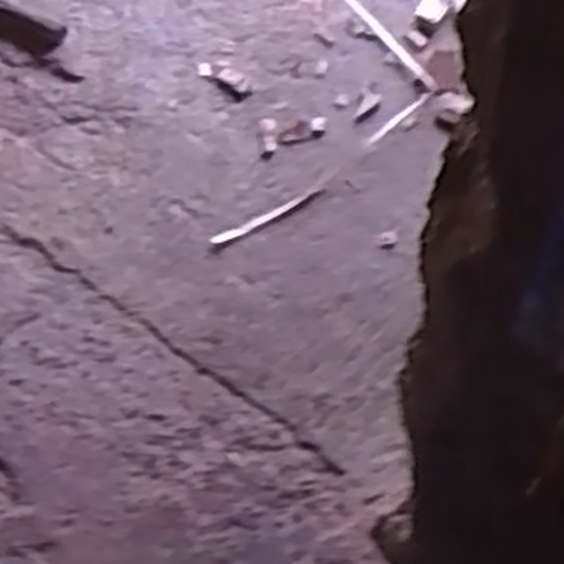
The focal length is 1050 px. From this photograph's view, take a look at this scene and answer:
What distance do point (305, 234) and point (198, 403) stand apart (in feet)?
1.034

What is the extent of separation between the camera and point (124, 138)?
1.745 meters

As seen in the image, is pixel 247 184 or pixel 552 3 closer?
pixel 552 3

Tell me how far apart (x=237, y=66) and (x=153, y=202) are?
302 millimetres

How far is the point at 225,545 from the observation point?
1.457 meters

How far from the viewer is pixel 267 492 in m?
1.482

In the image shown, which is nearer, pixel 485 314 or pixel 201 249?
pixel 485 314

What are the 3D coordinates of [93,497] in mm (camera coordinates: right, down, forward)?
(-259, 297, 1495)

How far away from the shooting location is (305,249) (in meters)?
1.640

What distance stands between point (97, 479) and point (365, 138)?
0.684m

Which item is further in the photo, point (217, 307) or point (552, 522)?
point (217, 307)

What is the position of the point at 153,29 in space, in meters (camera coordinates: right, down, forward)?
(-0.227, -0.447, 1.855)

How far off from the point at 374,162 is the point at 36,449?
68.2 centimetres

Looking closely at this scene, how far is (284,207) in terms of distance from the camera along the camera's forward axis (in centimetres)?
166.7

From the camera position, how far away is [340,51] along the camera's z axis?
5.931 ft

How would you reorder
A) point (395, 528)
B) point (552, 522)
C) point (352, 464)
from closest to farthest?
point (552, 522)
point (395, 528)
point (352, 464)

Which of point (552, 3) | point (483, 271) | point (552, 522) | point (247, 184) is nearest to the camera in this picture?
point (552, 3)

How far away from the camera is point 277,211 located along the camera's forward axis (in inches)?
65.32

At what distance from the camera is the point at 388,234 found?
1.644 metres

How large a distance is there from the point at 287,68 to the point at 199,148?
0.221 meters

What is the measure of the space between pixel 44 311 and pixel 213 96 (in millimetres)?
462

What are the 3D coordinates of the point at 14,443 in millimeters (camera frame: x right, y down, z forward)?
(-375, 226, 1527)

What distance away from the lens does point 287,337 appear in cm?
157.7
